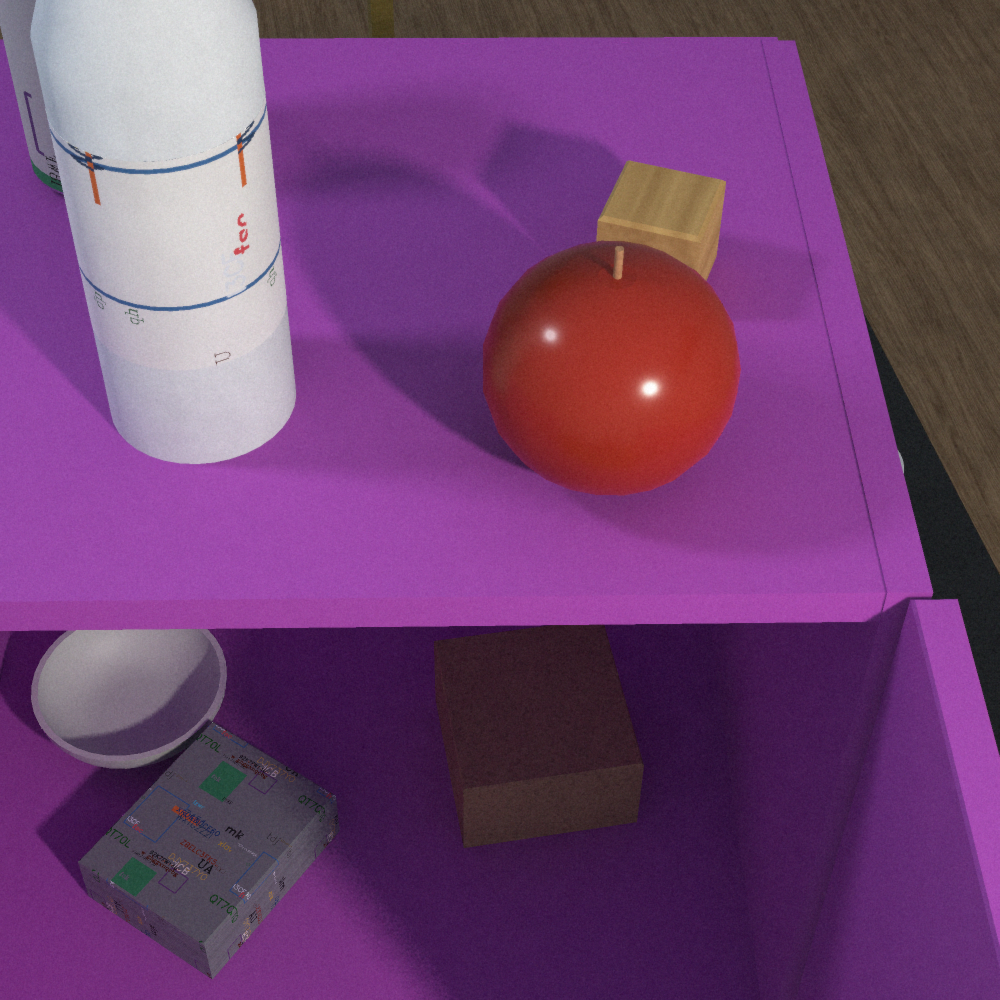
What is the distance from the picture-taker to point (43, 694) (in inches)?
32.12

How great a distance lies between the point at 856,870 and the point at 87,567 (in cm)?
27.3

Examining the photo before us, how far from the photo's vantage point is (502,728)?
772 mm

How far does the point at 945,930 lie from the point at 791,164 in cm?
30.2

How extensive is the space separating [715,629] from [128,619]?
0.408 meters

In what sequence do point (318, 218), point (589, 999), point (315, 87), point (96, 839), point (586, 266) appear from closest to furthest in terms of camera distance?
point (586, 266) < point (318, 218) < point (315, 87) < point (589, 999) < point (96, 839)

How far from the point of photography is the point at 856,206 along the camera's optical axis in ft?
9.622

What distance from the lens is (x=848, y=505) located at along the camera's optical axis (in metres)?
0.535

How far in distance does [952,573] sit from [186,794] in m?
0.721

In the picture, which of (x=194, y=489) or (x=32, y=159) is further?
(x=32, y=159)

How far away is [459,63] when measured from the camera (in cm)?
69.8

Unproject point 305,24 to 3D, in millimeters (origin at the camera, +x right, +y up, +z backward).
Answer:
(-370, 905, -3300)

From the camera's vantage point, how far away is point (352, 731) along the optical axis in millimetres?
827

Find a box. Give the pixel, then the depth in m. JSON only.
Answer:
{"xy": [210, 848], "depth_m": 0.748}

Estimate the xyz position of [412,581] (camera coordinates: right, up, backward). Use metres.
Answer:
(-0.026, -0.024, -0.512)

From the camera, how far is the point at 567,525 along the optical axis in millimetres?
528

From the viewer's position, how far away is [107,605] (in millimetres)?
507

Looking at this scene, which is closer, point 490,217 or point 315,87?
point 490,217
